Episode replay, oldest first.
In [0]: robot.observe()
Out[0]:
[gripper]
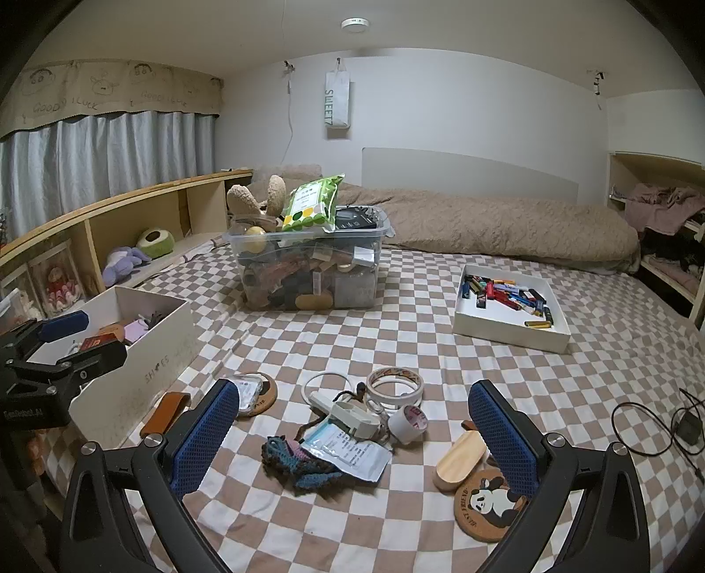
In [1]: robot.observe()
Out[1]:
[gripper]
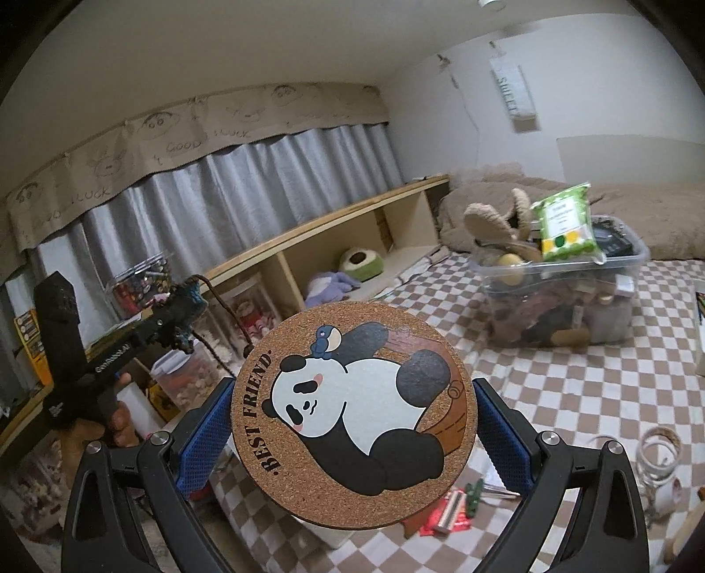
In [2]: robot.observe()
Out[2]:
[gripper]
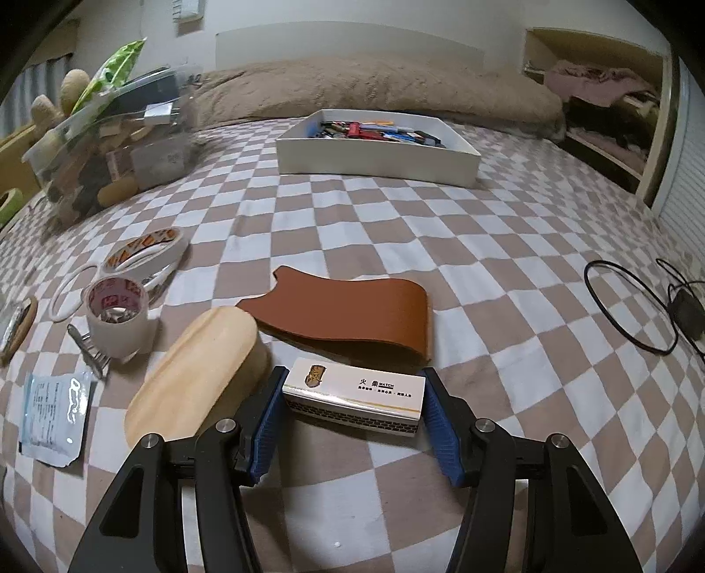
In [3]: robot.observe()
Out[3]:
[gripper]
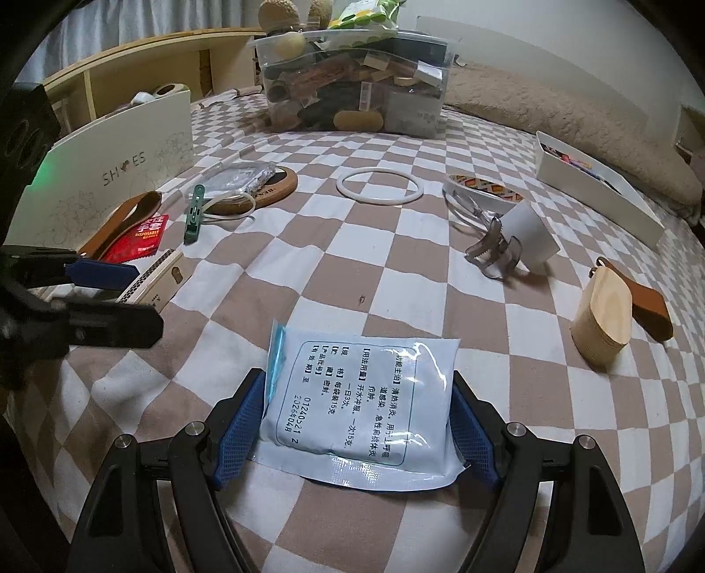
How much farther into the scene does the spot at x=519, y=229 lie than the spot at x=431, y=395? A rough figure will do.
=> 51 mm
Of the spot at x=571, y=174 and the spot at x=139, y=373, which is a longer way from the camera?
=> the spot at x=571, y=174
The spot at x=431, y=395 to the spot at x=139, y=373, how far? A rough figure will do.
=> 137 mm
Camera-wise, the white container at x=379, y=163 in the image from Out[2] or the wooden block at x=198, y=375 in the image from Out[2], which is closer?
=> the wooden block
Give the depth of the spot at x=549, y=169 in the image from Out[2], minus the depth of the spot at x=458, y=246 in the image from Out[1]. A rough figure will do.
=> -562 mm
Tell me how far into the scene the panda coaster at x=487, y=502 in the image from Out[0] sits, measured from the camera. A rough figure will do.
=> 218 mm
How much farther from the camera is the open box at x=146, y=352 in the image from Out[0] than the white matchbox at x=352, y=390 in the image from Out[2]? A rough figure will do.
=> 222 mm
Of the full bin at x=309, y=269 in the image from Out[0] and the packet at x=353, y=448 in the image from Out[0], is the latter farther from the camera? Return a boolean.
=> false
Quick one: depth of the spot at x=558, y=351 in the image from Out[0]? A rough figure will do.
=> 452 mm
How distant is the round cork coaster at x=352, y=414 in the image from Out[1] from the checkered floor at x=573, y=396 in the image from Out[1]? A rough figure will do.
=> 452 mm
